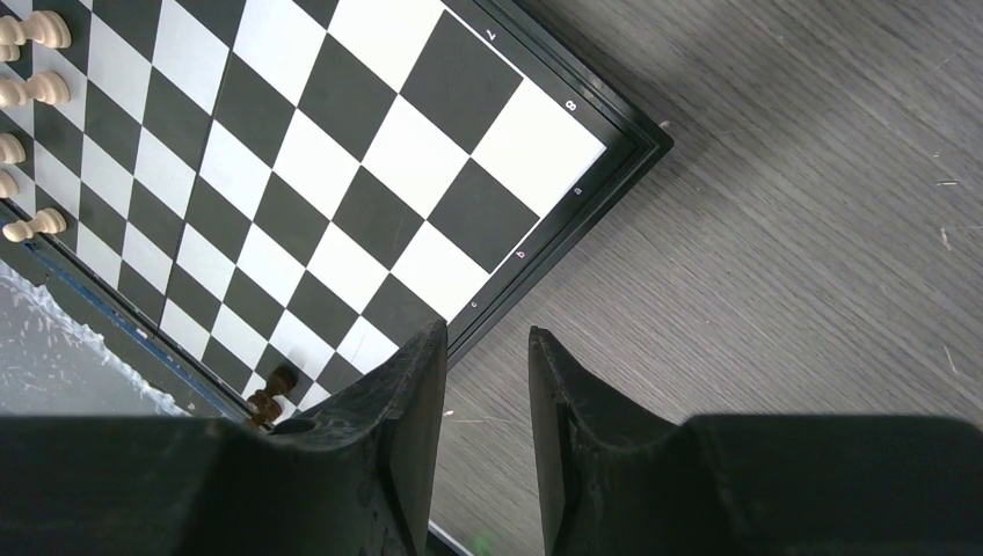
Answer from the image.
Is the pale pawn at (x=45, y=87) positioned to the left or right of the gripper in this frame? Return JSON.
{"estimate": "left"}
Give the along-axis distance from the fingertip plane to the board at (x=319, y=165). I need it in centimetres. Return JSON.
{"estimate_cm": 9.4}
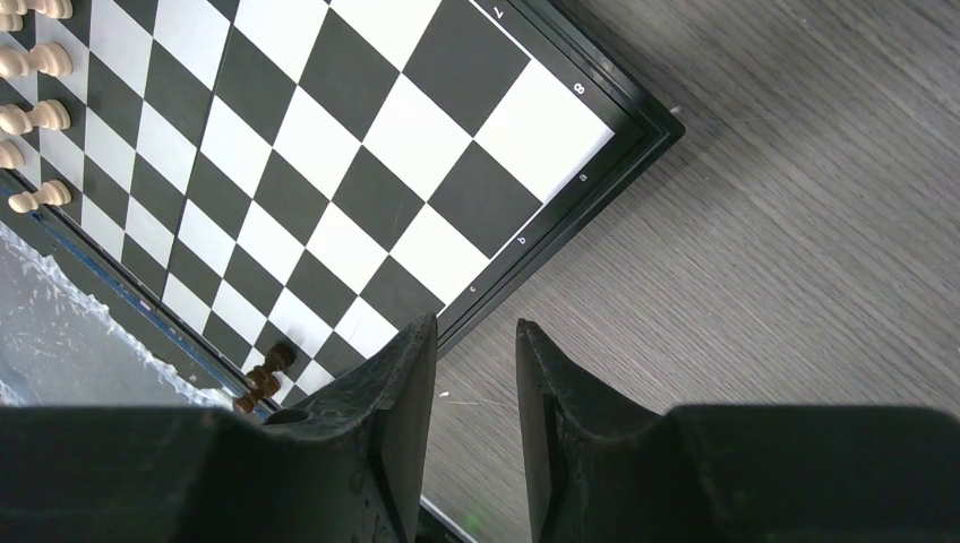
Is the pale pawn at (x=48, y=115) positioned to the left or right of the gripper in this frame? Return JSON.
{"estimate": "left"}
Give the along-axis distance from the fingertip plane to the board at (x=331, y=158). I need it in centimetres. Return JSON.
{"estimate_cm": 8.9}
